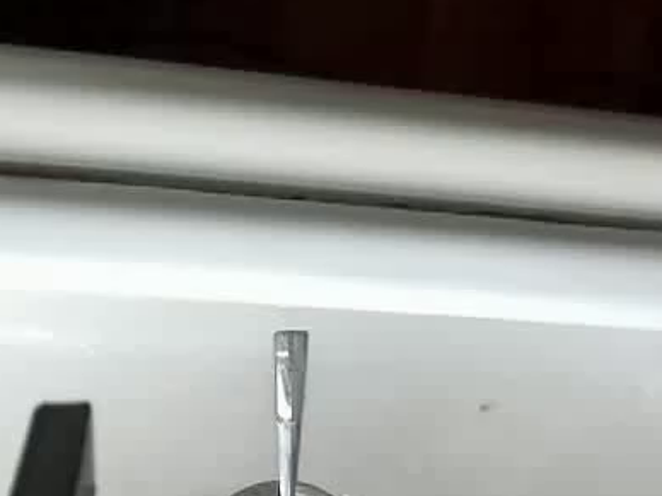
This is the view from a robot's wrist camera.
[request] What's the distance to the point at column 174, row 17 from the camera position? No need to be exact. Say it as you would aloud.
[reply] five feet
[request] So how far away from us is the point at column 280, row 103 in this picture? No need to be exact. Say it as you would aloud.
[reply] two feet
[request] What distance separates the point at column 280, row 103 from the point at column 586, row 43? No need to be exact. Say it as you would aloud.
[reply] four feet
